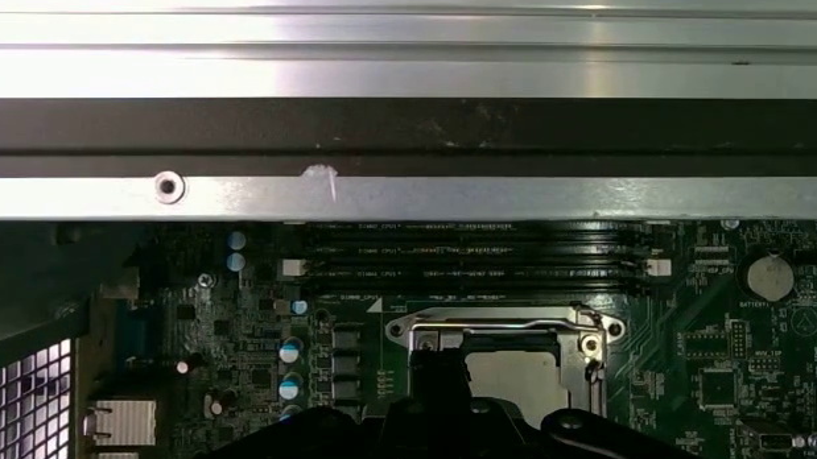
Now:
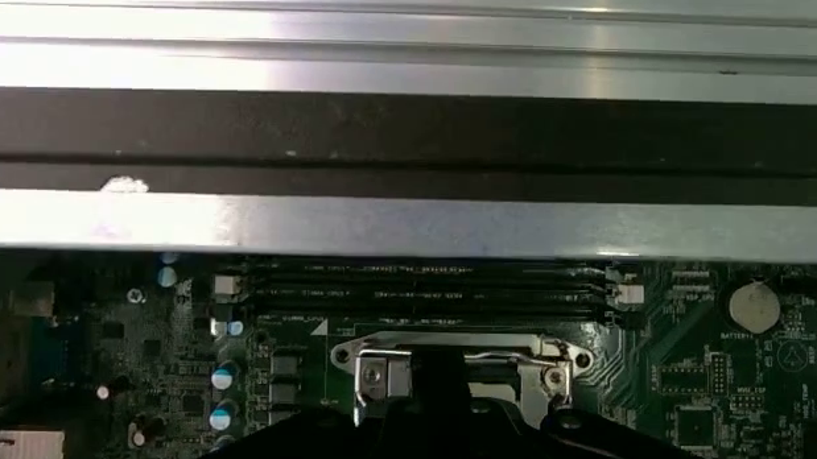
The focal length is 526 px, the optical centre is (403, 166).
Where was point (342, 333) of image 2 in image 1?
[395, 309]
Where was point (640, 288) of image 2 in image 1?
[668, 262]
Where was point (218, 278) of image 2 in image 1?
[285, 262]
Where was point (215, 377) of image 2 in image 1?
[283, 352]
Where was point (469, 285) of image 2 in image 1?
[510, 263]
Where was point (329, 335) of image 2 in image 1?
[383, 312]
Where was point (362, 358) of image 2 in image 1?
[415, 331]
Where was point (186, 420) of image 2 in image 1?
[256, 391]
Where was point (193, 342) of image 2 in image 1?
[259, 321]
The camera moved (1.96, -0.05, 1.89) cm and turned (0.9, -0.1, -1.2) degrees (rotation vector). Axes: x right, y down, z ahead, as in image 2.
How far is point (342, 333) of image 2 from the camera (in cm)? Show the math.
Match in image 1: (395, 309)
Lens distortion: small
Without the rotation = (395, 309) rotated by (-0.9, 0.1, 1.2) degrees = (393, 318)
Parallax in x = 393 - 342 = 51 px
Pixels from centre = 393 - 403 = -10 px
Depth = (focal length · move right - pixels from centre · move ahead) / parallax = (526 · 1.96 - (-10) · 1.89) / 51 = (1030.96 - (-18.9)) / 51 = 1049.86 / 51 = 20.6 cm
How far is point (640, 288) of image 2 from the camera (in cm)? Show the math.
Match in image 1: (668, 262)
Lens distortion: small
Without the rotation = (668, 262) rotated by (-0.9, 0.1, 1.2) degrees = (668, 276)
Parallax in x = 668 - 640 = 28 px
Pixels from centre = 668 - 403 = 265 px
Depth = (focal length · move right - pixels from centre · move ahead) / parallax = (526 · 1.96 - 265 · 1.89) / 28 = (1030.96 - 500.85) / 28 = 530.11 / 28 = 18.9 cm
